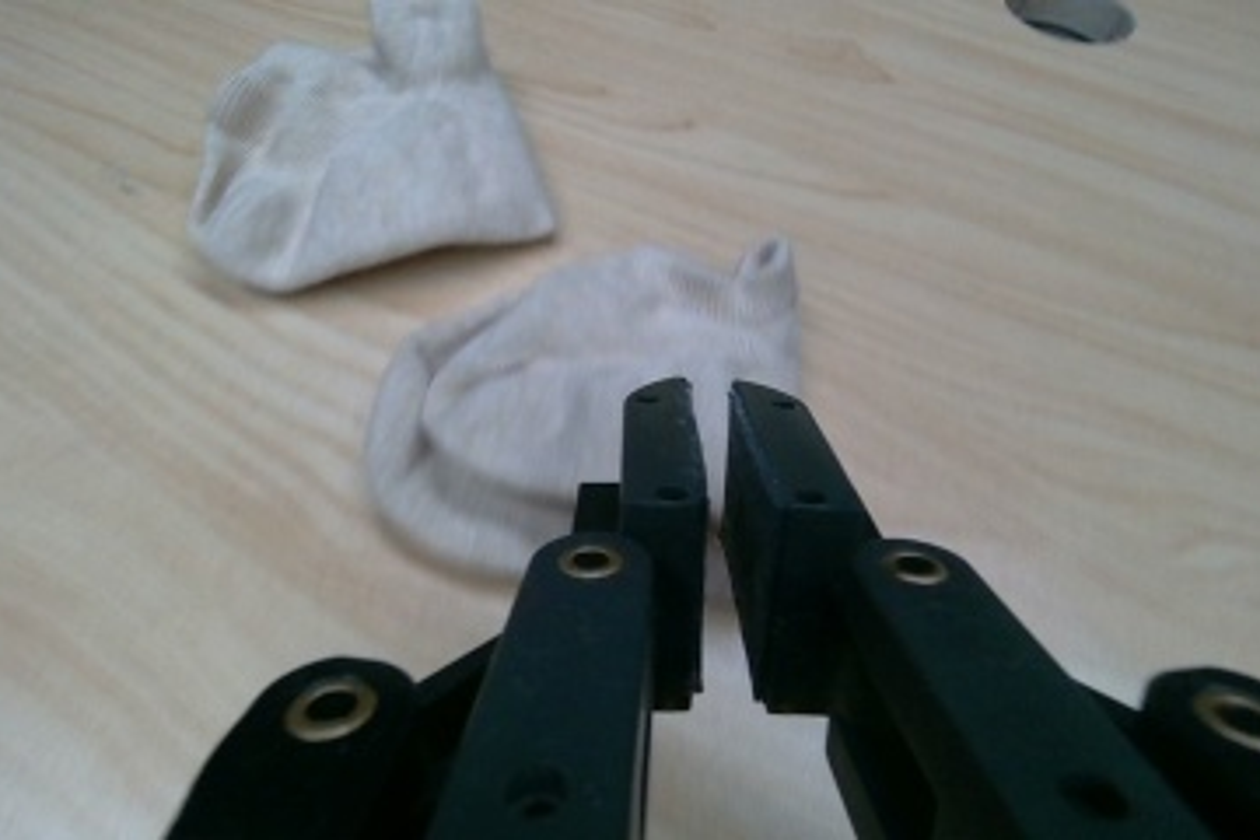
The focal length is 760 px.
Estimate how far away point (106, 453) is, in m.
0.165
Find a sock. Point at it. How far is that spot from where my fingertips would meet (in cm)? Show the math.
Where the fingertips would meet: pixel (706, 464), depth ≈ 11.2 cm
Sock: pixel (372, 166), depth ≈ 19.4 cm
Forward = object depth - fingertip depth = 19.4 - 11.2 = 8.2 cm
Right of the fingertips ≈ -7.9 cm
Down from the fingertips ≈ -7.1 cm
Distance = sqrt(forward^2 + right^2 + down^2) = sqrt(8.2^2 + (-7.9)^2 + (-7.1)^2) = 13.4 cm
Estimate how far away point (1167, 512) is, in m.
0.167
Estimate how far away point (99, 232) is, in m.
0.203
